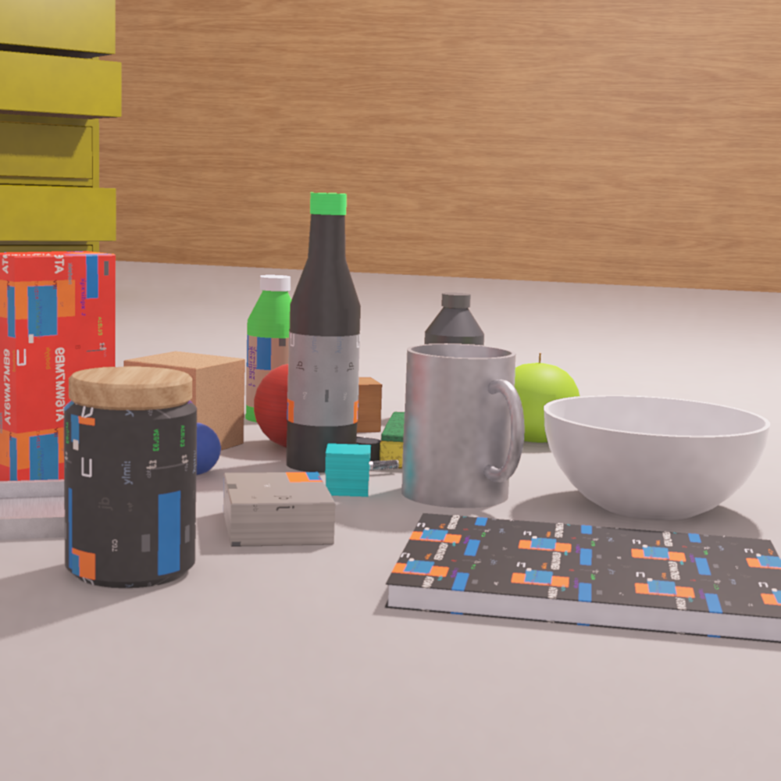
**What's the straight distance from the jar at (x=130, y=476) over to the bottle at (x=322, y=343)? Reply in plain English.**
13.1 inches

**What's the straight distance from the bowl at (x=654, y=461) over to the box at (x=278, y=509)? Reply in plain English.**
10.5 inches

**What's the straight distance from the point at (x=496, y=381) over to the point at (x=434, y=286)? Reply in plain English.**
83.0 inches

**What's the straight distance from the point at (x=721, y=468) over to the point at (x=712, y=151)? Reply in plain English.**
97.1 inches

**What's the straight distance from the point at (x=359, y=481) over to the point at (x=46, y=219)? Reply in plain English.**
53.8 inches

**depth from camera for the bowl at (x=654, y=461)
Reply in plain English.**
Roughly 34.5 inches.

**Is the bottle at (x=322, y=343) less than 60 inches from the camera? (yes/no)**
yes

**Depth of the box at (x=278, y=509) from the viewer? Reply in plain English.**
I'd say 32.4 inches.

